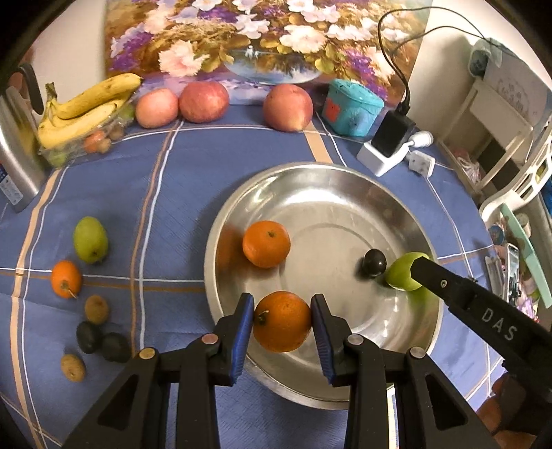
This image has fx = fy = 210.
Need depth of the spot at pixel x=421, y=91 from the camera. -> Depth: 0.347 m.
Need depth of the spot at pixel x=196, y=110 from the camera. -> Depth: 0.242 m.
Need depth of the orange at x=281, y=321 from the camera. -> Depth: 0.102 m.
